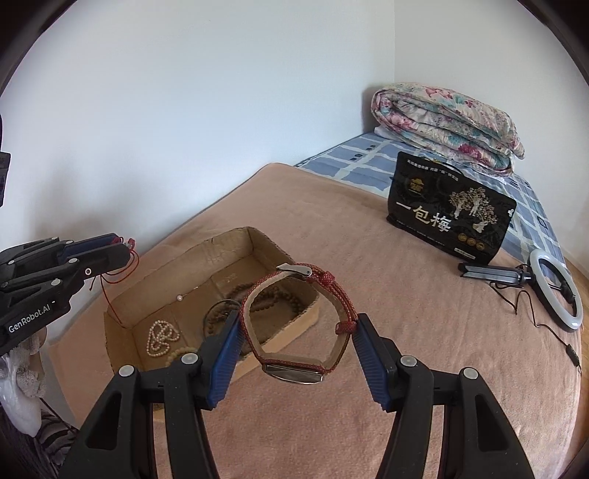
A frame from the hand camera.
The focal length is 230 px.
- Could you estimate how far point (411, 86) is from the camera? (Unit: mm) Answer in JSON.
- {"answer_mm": 676}
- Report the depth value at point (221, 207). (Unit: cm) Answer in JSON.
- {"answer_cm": 47.6}
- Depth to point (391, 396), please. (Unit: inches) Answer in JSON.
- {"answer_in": 2.5}
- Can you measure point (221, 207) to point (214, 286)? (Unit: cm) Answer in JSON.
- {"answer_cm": 22.1}
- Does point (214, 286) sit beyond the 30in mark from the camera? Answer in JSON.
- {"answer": false}
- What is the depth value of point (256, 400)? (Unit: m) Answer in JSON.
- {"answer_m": 0.217}
